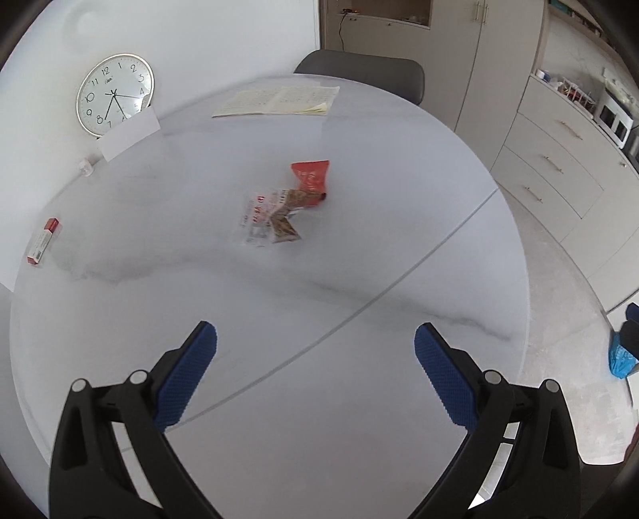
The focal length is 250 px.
> Tell me the distance from the viewpoint to pixel (331, 411).
[A] 12cm
[B] 20cm
B
> Tell me if the round white table located at (360, 379) is nearer to the camera than 40cm.
[A] No
[B] Yes
B
> Can you tell me which is farther away, the red snack packet located at (312, 178) or the brownish torn packet located at (286, 230)?
[A] the red snack packet
[B] the brownish torn packet
A
> Pixel (192, 162) or pixel (443, 67), farther from camera?
[A] pixel (192, 162)
[B] pixel (443, 67)
B
> how far away is the round white table located at (360, 379) from pixel (253, 382)
[A] 16cm
[B] 11cm
B
